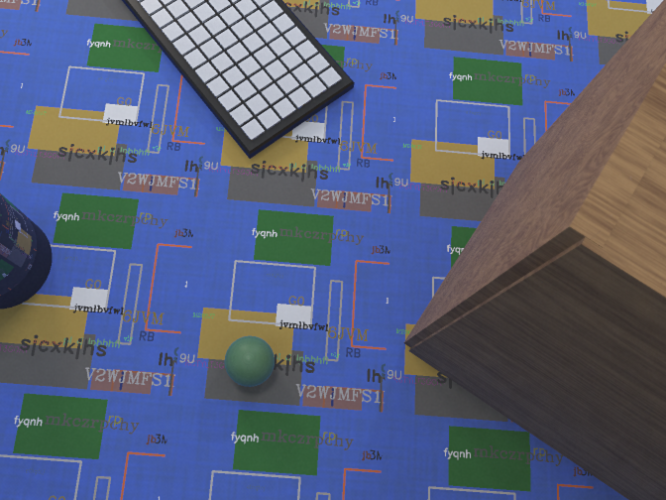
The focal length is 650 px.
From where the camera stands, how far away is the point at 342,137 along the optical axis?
64.0 cm

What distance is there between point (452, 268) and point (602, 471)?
0.208m

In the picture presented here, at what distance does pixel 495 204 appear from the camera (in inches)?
23.64

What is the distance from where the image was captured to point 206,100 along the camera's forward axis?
0.624 meters

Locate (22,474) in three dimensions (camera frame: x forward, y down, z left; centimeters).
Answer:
(53.0, 18.7, 26.0)

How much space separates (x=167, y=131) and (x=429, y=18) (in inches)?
11.77

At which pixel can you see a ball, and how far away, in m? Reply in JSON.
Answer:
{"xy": [249, 361], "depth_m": 0.530}

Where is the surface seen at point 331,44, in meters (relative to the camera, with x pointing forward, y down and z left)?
(0.668, -0.213, 0.002)

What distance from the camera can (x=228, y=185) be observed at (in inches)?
24.24

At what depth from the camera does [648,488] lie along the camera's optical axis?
50.1 centimetres

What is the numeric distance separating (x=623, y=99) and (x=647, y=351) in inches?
4.82

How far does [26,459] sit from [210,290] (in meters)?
0.209

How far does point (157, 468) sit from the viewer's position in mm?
541

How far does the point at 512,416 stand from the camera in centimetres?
56.2

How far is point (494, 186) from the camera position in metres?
0.639
